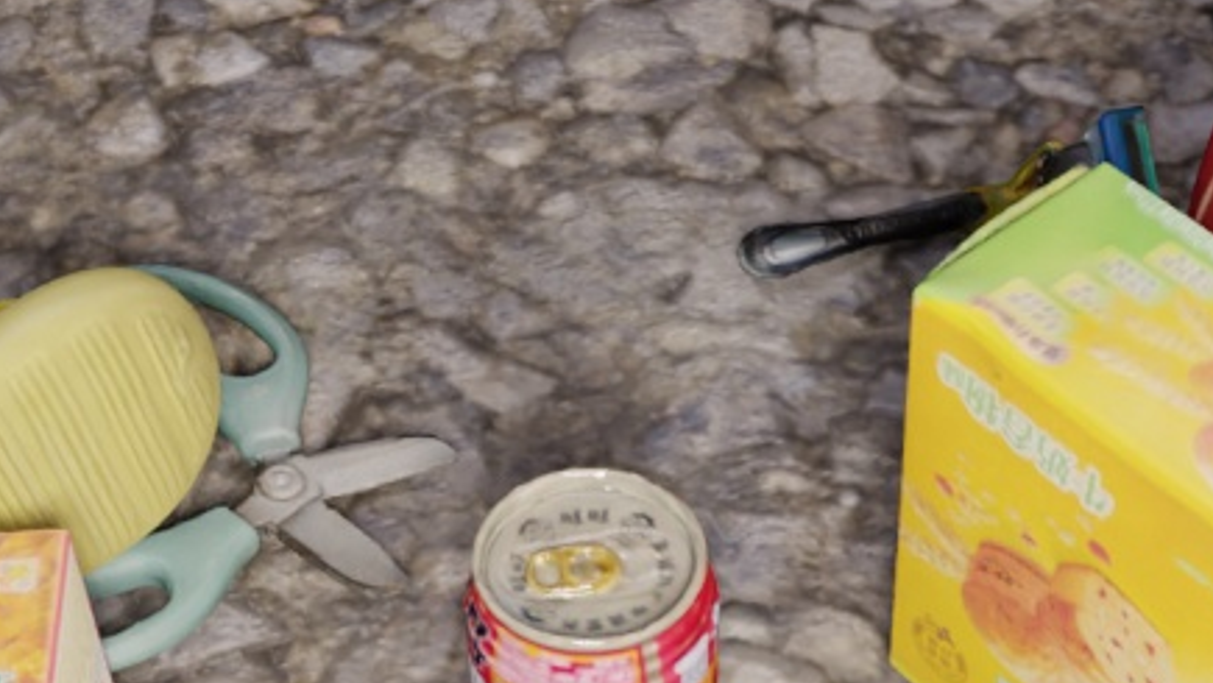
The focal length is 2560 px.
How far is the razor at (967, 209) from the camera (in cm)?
83.6
